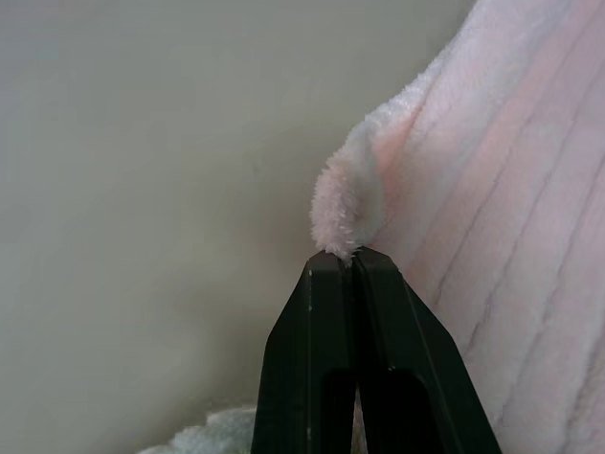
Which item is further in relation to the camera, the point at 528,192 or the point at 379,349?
the point at 528,192

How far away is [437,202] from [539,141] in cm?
4.0

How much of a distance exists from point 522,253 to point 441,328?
0.158ft

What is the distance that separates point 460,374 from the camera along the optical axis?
60mm

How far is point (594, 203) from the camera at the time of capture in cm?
10.2

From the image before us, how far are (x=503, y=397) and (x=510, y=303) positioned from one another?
22mm

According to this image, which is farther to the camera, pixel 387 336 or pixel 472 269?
pixel 472 269

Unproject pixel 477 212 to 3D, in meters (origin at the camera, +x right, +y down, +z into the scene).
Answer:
(0.049, -0.004, 0.106)

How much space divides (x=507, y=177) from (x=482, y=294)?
0.126 ft

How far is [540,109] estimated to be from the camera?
0.122 m

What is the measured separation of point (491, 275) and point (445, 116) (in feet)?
0.176

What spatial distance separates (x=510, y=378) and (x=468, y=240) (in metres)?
0.035

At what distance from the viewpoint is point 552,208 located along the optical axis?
4.08 inches

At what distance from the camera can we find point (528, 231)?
3.98 inches

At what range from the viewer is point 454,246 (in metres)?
0.102

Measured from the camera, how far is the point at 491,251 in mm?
100

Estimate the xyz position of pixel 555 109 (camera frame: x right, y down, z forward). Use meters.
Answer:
(0.082, -0.038, 0.121)

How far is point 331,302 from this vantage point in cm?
6.9

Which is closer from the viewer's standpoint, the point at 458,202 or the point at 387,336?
the point at 387,336

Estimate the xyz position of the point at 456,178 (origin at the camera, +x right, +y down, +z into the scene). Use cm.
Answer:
(4.6, -1.4, 11.3)

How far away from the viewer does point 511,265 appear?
9.7 cm
